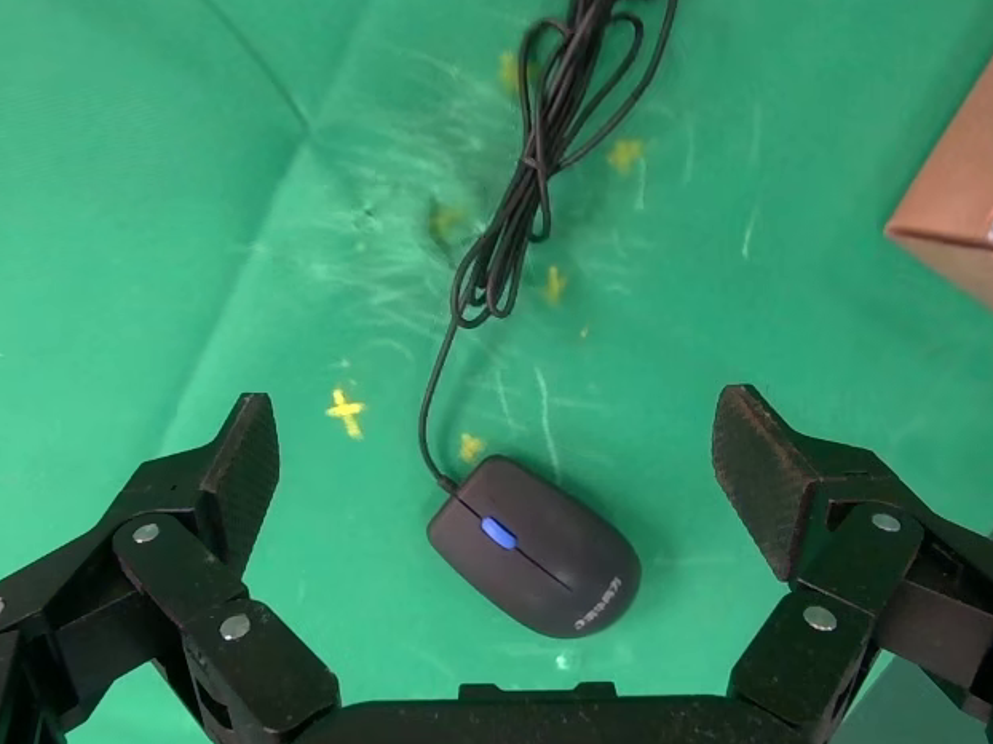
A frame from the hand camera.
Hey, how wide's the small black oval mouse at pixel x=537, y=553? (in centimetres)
6.0 cm
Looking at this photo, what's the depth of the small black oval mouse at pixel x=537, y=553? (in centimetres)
30.5 cm
